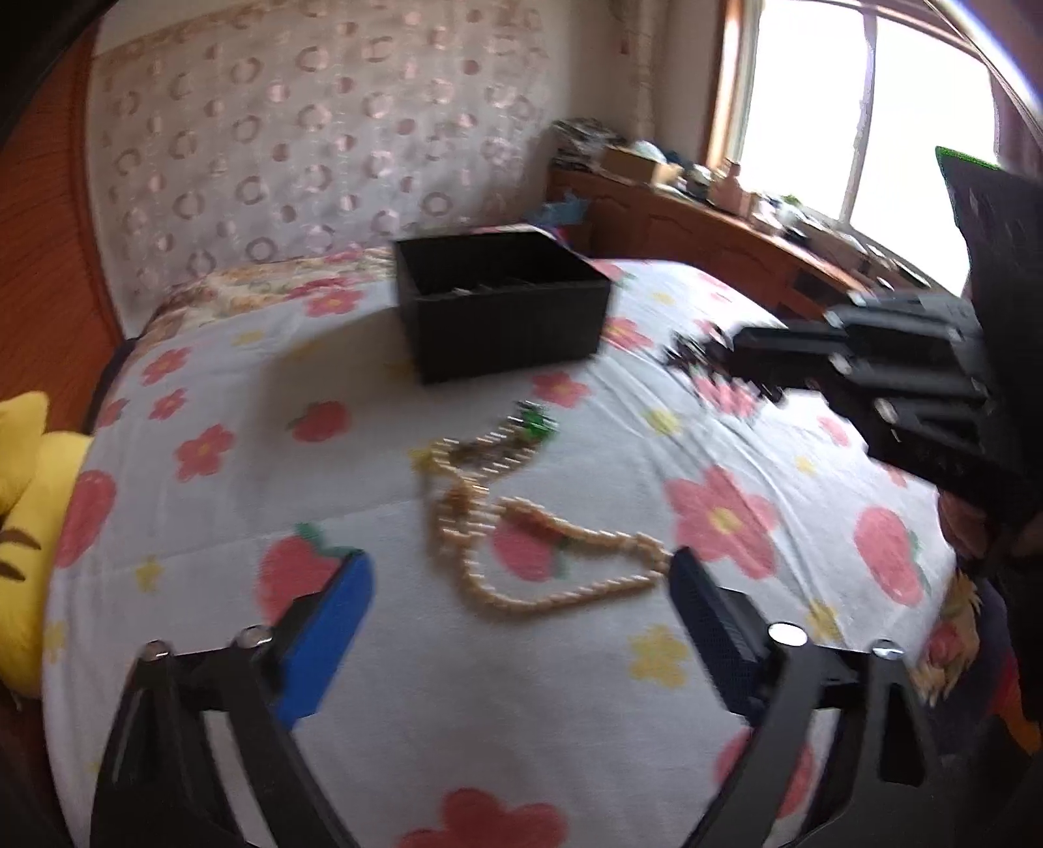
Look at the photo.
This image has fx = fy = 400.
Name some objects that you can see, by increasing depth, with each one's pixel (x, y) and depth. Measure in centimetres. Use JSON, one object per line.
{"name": "pearl necklace", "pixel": [463, 515], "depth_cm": 17.1}
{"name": "black box", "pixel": [475, 304], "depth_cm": 21.0}
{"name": "cardboard box", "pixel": [622, 163], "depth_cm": 151.1}

